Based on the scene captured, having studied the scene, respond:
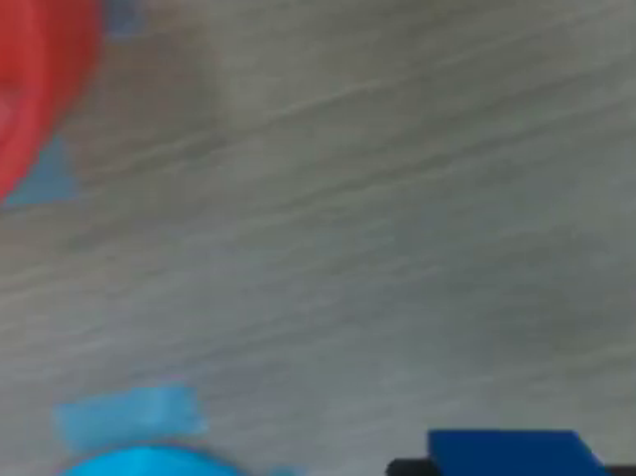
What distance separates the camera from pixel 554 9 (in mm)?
266

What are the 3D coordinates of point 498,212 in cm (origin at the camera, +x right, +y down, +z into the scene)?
(5.2, -0.7, 28.6)

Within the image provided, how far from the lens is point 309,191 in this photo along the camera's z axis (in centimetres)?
28.7

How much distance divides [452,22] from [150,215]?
0.10 metres

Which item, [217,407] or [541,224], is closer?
[541,224]

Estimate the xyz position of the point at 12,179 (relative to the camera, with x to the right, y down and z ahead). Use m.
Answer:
(-0.065, -0.012, 0.213)

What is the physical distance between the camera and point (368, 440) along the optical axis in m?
0.31

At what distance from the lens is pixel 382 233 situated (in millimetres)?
290

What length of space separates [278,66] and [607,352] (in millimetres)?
128

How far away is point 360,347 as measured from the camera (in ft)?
0.99

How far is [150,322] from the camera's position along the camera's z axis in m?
0.30

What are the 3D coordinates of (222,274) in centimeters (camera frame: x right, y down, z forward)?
(-2.8, 1.1, 29.8)

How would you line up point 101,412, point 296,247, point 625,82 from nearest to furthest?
point 625,82, point 296,247, point 101,412

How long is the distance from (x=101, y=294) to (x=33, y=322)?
0.076 ft

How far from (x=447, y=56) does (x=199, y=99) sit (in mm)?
70

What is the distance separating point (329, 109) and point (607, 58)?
0.250ft

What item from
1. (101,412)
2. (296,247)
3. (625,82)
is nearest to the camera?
(625,82)

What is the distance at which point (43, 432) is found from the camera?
31.9 cm

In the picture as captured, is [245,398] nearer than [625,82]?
No

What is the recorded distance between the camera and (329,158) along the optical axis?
0.28 m

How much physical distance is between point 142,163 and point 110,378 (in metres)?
0.07

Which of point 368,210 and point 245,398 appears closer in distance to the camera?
point 368,210

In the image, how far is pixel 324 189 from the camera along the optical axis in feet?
0.94
